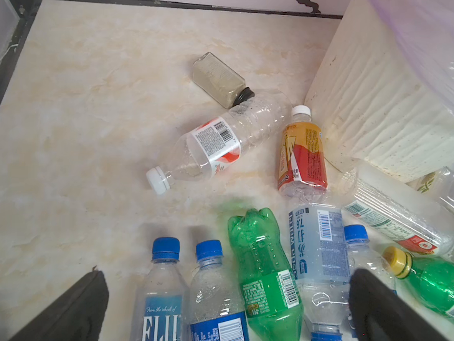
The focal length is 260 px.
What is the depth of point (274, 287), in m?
0.26
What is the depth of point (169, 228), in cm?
32.8
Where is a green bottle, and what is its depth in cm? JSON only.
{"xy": [273, 305], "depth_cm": 25.3}
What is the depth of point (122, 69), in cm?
43.8
